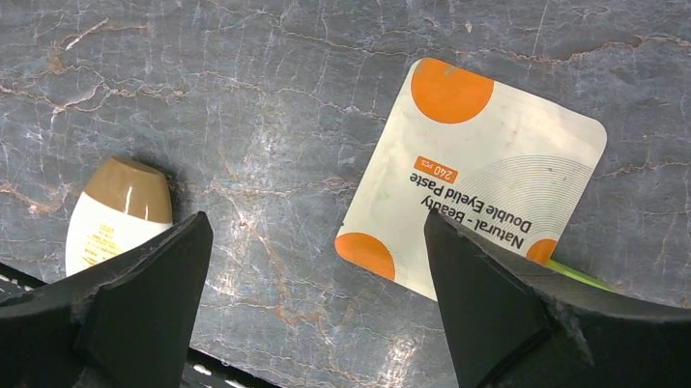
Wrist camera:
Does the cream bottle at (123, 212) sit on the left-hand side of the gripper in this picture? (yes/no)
yes
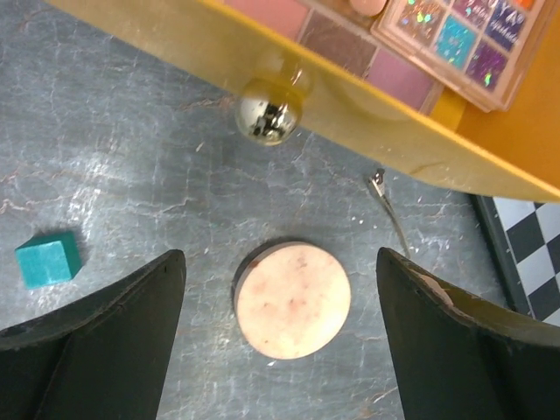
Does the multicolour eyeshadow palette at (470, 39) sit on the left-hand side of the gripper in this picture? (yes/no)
no
